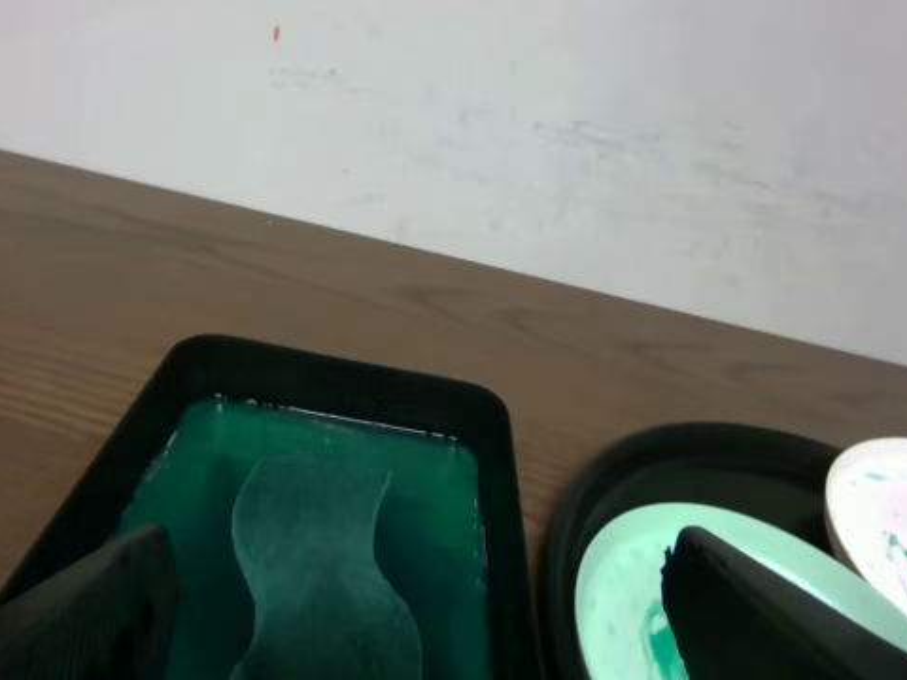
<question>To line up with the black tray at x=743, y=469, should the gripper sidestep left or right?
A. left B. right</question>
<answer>B.</answer>
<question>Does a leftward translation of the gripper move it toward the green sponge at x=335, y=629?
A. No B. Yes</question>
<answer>B.</answer>
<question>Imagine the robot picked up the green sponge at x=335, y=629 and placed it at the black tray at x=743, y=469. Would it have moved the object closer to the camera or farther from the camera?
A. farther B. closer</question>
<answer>A.</answer>
